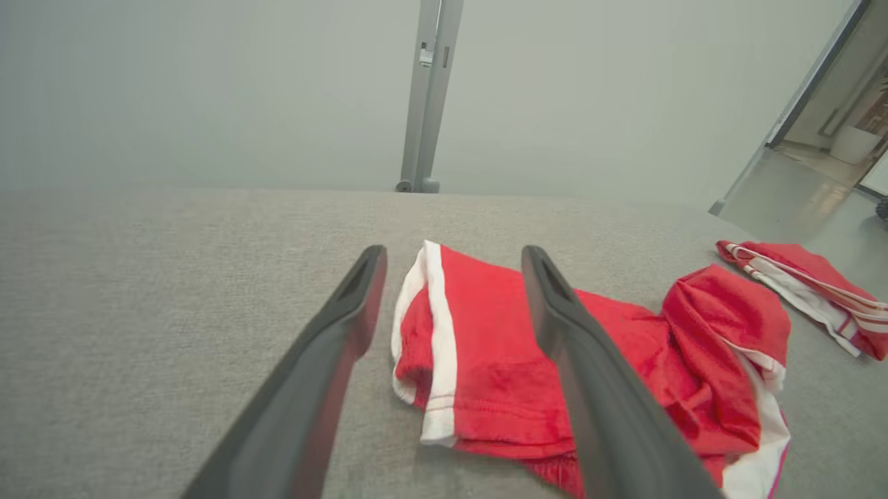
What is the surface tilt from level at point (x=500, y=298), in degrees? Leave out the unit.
15
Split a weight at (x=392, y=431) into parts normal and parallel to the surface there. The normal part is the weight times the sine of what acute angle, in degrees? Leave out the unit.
90
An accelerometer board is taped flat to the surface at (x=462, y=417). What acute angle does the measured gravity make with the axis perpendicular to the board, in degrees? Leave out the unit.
39
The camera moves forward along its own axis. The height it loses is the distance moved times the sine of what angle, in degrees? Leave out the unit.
37
